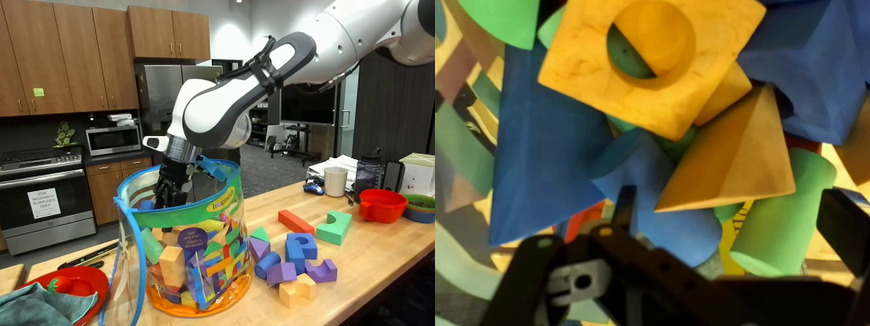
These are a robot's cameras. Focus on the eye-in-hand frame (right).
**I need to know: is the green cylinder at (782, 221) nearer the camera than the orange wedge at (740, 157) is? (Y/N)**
N

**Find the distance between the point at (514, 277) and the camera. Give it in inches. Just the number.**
3.6

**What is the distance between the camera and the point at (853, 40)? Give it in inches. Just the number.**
6.4

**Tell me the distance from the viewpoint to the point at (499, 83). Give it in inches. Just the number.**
7.8

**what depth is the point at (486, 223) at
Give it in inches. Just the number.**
6.6

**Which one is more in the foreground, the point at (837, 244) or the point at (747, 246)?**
point at (837, 244)

